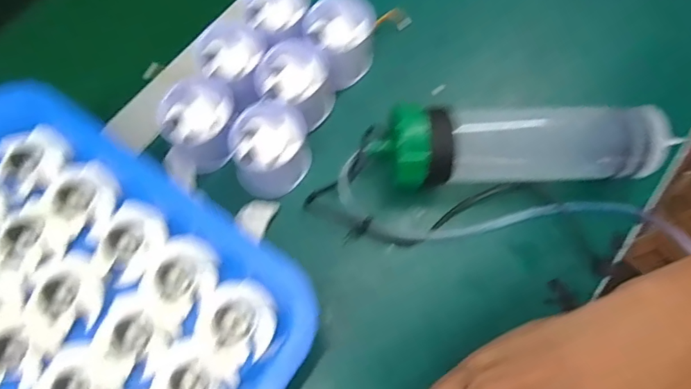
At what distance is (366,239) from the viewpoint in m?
0.356

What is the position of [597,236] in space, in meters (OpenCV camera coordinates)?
(0.192, 0.032, 0.370)

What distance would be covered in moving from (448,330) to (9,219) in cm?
30.2

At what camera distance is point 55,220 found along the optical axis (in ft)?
0.903

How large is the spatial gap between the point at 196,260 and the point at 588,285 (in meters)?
0.285

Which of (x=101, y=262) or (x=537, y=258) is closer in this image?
(x=101, y=262)

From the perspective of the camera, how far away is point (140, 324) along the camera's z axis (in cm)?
25.7

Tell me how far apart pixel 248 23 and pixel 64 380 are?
0.283 meters

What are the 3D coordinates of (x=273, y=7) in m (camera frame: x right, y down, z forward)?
(-0.061, -0.154, 0.382)

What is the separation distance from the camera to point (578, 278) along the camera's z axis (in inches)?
14.24

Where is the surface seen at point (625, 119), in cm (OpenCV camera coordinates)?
(19.7, -5.3, 34.5)

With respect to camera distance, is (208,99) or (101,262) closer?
(101,262)

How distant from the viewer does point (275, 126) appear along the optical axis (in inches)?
13.80

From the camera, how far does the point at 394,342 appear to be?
0.344 m

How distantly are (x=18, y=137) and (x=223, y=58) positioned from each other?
0.154 m

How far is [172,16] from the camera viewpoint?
22.07 inches

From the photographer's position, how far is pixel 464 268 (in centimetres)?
35.6

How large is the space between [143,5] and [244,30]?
0.247m

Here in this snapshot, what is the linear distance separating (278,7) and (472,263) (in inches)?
10.11

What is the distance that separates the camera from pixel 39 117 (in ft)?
0.955
